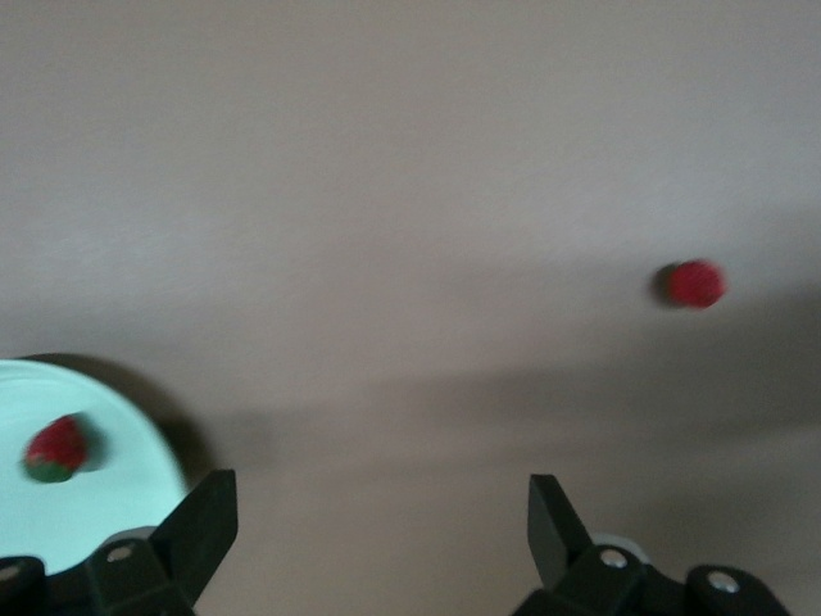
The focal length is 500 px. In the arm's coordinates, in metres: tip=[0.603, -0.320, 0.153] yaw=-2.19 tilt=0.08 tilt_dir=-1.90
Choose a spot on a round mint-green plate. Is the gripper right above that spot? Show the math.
Round mint-green plate: at (130, 487)
Going straight down, the gripper lands at: (381, 394)
Offset right in the image ≈ -0.157 m
Offset up in the image ≈ -0.050 m
Image right, in the arm's axes = (cos(yaw), sin(yaw)) = (cos(-2.19), sin(-2.19)) = (-0.580, -0.814)
Image up, in the arm's axes = (-sin(yaw), cos(yaw)) = (0.814, -0.580)
Move = offset right × image right + offset up × image up = -0.157 × (-0.580, -0.814) + (-0.050) × (0.814, -0.580) = (0.050, 0.157) m
New position = tip + move = (0.603, -0.320) + (0.050, 0.157) = (0.653, -0.163) m
Distance to move = √(0.050² + 0.157²) = 0.165 m
Lined up (within 0.02 m)? 0.165 ≥ 0.02, so no
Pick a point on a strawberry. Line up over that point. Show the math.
Strawberry: at (58, 449)
Going straight down, the gripper lands at: (381, 394)
Offset right in the image ≈ -0.184 m
Offset up in the image ≈ -0.018 m
Image right, in the arm's axes = (cos(yaw), sin(yaw)) = (cos(-2.19), sin(-2.19)) = (-0.580, -0.814)
Image up, in the arm's axes = (-sin(yaw), cos(yaw)) = (0.814, -0.580)
Move = offset right × image right + offset up × image up = -0.184 × (-0.580, -0.814) + (-0.018) × (0.814, -0.580) = (0.092, 0.160) m
New position = tip + move = (0.603, -0.320) + (0.092, 0.160) = (0.695, -0.160) m
Distance to move = √(0.092² + 0.160²) = 0.185 m
Lined up to begin with (within 0.02 m)? 0.185 ≥ 0.02, so no
